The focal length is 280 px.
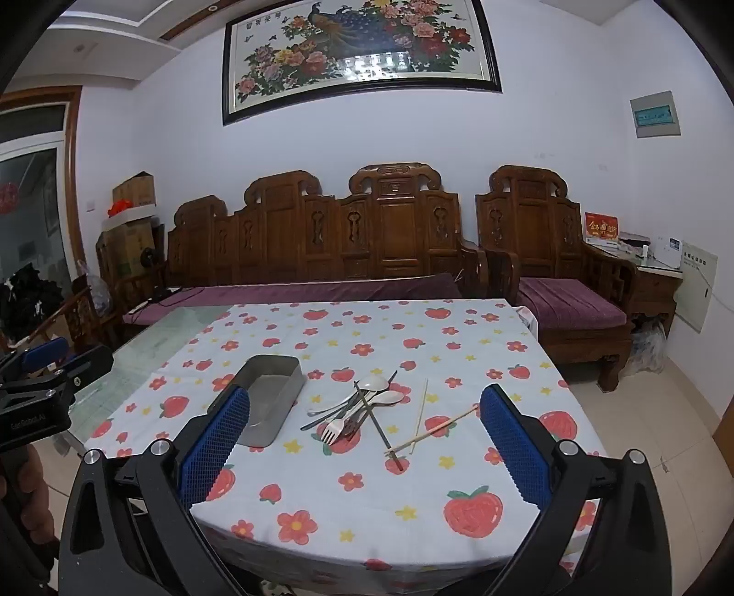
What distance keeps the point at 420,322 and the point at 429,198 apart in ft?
3.134

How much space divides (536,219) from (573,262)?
0.346 metres

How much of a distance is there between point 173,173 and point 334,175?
1.371 meters

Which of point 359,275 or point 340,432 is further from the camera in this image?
point 359,275

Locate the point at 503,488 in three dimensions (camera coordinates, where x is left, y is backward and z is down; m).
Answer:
(-0.191, -0.300, 0.248)

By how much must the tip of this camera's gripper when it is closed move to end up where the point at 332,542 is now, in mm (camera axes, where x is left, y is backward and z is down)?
(41, -129, 249)

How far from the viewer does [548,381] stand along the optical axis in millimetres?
489

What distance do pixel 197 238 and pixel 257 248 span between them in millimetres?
551

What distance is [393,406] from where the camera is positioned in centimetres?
49.3

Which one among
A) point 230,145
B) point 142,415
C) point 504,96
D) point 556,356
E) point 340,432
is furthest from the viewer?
point 230,145

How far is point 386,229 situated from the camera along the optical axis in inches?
60.49

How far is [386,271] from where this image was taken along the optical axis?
5.145 ft

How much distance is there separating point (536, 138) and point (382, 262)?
1.245 m

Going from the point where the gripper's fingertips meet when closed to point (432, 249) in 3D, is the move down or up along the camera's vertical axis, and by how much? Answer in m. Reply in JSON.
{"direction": "up", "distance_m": 0.365}

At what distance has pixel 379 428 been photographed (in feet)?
1.456

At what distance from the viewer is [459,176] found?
1.423 m

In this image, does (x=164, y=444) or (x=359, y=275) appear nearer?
(x=164, y=444)

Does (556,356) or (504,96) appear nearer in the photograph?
(556,356)

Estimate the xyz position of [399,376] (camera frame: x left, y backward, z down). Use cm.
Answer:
(-7.1, -57.8, 14.0)

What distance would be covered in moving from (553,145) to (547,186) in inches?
11.45

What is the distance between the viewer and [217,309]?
1.027 m

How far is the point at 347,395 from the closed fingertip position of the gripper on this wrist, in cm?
42.4

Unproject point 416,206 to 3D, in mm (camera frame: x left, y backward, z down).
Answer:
(-284, -1487, -575)

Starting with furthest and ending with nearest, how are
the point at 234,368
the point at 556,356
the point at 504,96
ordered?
the point at 504,96, the point at 556,356, the point at 234,368

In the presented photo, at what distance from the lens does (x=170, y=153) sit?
5.258 feet

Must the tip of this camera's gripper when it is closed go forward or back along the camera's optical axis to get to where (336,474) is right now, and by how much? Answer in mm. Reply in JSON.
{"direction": "forward", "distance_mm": 233}

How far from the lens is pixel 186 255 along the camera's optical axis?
5.882 ft
